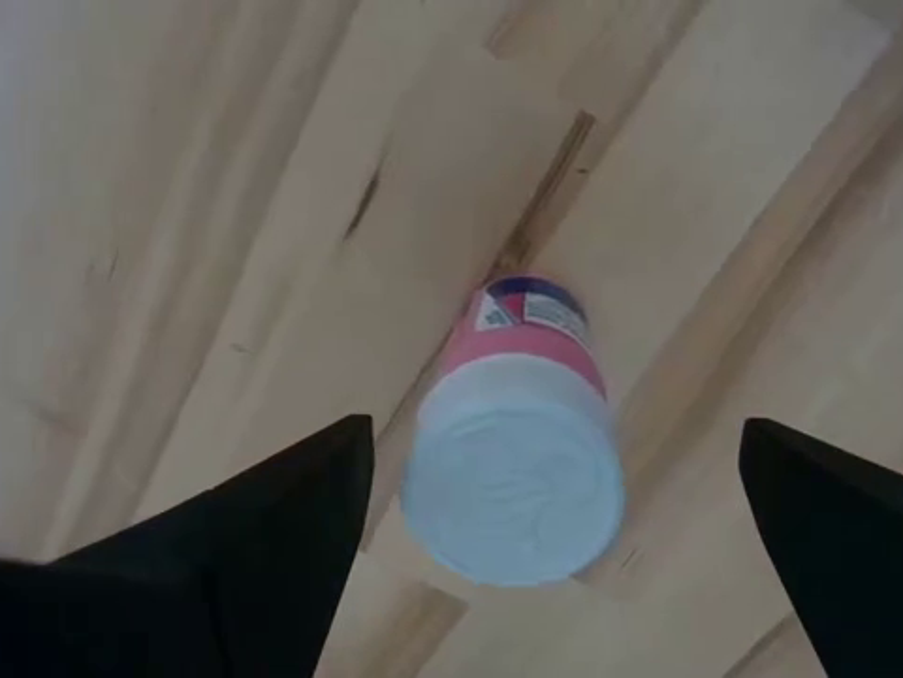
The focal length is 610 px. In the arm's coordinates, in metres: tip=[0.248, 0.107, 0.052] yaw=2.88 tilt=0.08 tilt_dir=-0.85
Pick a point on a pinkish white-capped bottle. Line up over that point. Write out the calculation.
Pinkish white-capped bottle: at (514, 469)
Where the gripper would land: (570, 451)
Offset right in the image ≈ -0.010 m
Offset up in the image ≈ 0.003 m
Image right, in the arm's axes = (cos(yaw), sin(yaw)) = (cos(2.88), sin(2.88)) = (-0.966, 0.259)
Image up, in the arm's axes = (-sin(yaw), cos(yaw)) = (-0.259, -0.966)
Move = offset right * image right + offset up * image up = -0.010 * (-0.966, 0.259) + 0.003 * (-0.259, -0.966) = (0.009, -0.005) m
Target = tip + move = (0.248, 0.107) + (0.009, -0.005) = (0.257, 0.102) m
Length of the move = sqrt(0.009^2 + (-0.005)^2) = 0.010 m
Lined up to begin with (within 0.02 m)? 0.010 < 0.02, so yes
